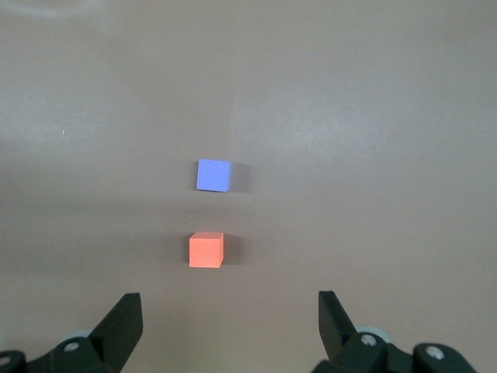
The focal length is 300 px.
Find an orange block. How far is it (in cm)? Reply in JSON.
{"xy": [206, 244], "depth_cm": 61.3}
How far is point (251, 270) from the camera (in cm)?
67.8
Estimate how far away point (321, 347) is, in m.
0.687
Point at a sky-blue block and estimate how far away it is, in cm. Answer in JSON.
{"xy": [214, 172], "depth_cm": 59.9}
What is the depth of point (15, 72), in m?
0.661
